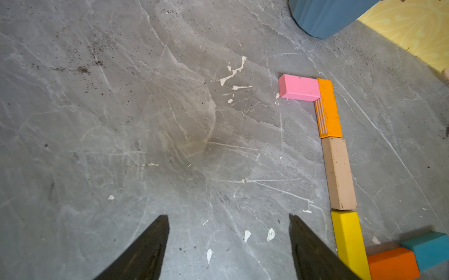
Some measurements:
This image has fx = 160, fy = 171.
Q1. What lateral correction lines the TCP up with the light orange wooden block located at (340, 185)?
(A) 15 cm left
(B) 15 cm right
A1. B

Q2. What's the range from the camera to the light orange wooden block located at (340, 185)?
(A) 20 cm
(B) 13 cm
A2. A

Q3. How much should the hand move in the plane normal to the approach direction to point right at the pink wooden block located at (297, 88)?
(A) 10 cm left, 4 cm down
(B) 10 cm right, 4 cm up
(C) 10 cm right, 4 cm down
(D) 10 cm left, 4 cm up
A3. B

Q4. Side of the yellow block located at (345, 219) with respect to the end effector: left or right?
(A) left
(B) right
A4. B

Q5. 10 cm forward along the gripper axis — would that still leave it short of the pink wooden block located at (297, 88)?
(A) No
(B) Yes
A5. B

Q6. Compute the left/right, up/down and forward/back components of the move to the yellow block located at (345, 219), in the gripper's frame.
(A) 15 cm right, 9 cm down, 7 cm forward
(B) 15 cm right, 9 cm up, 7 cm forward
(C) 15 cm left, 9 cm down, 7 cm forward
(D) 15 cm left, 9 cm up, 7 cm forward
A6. A

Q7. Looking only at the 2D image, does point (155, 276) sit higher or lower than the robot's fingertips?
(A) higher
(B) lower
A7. B

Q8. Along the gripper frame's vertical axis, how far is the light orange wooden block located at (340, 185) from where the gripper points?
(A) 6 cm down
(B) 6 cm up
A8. A

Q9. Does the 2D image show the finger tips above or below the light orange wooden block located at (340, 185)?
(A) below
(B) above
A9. A

